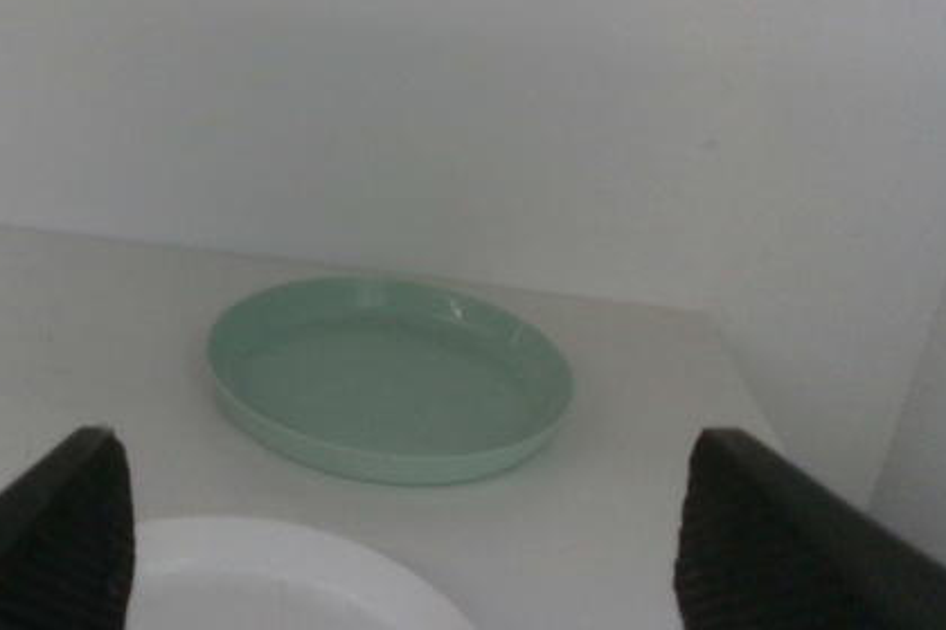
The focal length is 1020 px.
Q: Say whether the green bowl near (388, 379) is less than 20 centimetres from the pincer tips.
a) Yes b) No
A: b) No
